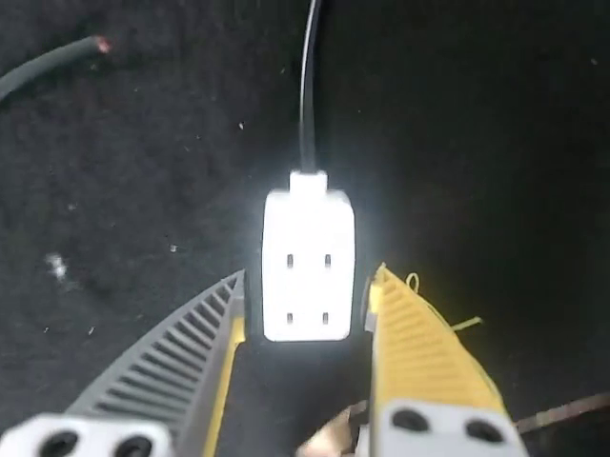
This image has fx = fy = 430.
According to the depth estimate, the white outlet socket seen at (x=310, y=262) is thirteen centimetres from the camera.
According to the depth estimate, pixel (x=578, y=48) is thirteen centimetres from the camera.
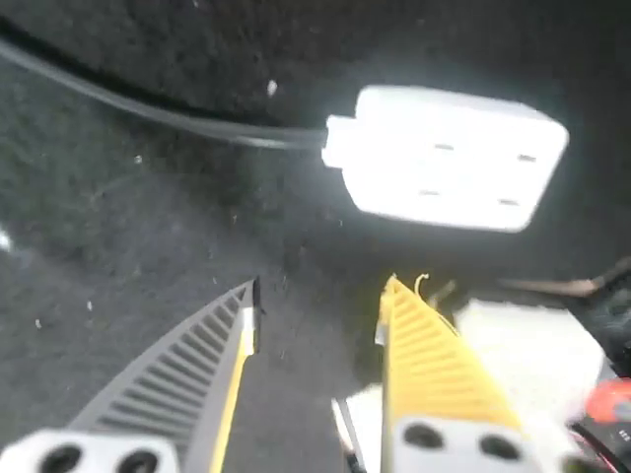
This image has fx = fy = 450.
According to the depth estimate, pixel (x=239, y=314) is eleven centimetres from the camera.
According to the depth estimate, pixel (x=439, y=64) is twelve centimetres from the camera.
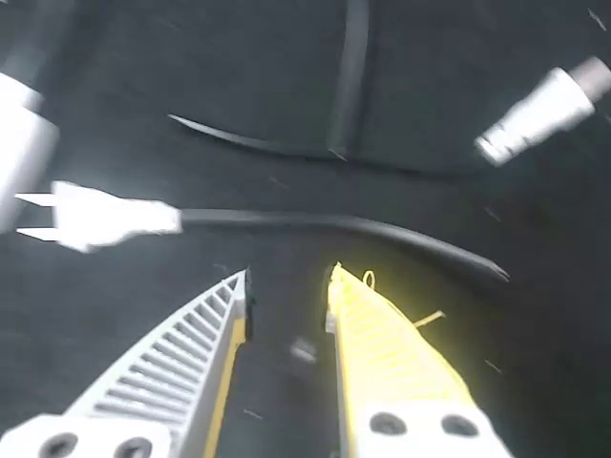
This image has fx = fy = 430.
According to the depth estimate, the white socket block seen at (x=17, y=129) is eighteen centimetres from the camera.
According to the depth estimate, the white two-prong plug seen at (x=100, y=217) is eighteen centimetres from the camera.
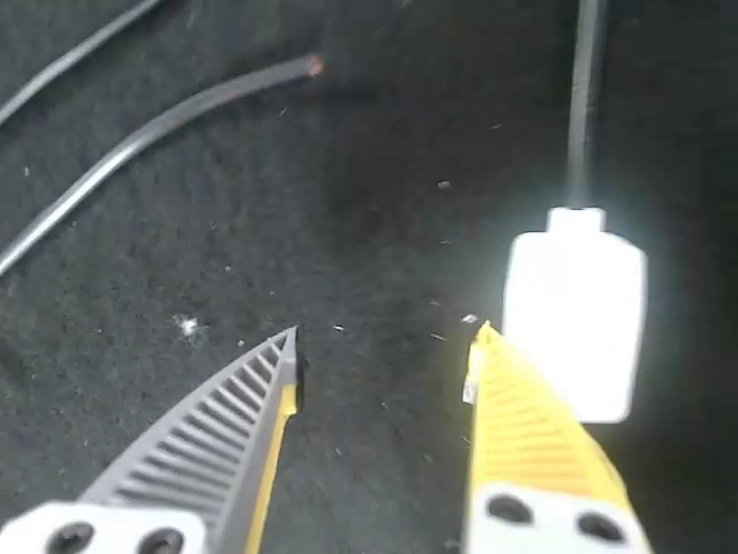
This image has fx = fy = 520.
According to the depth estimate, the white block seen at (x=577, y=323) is thirteen centimetres from the camera.
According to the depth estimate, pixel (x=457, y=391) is sixteen centimetres from the camera.
